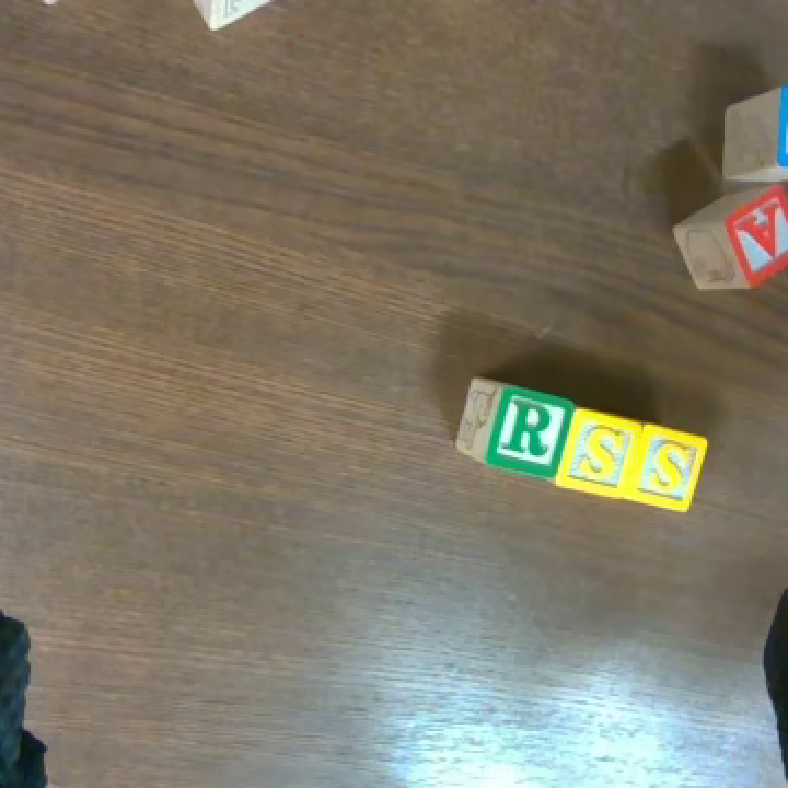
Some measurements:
**Question:** How far does the arm still need to advance before the fingertips are even with the wooden cube located at column 740, row 241 (mm)?
**Answer:** 202 mm.

**Question:** Figure out whether the wooden cube located at column 740, row 241 lies left or right of the hand.
**Answer:** Right, I think.

**Question:** Up or down from the gripper's aim in the wrist cam: how far to the wooden cube located at column 740, row 241 (mm)?
**Answer:** Approximately 5 mm up.

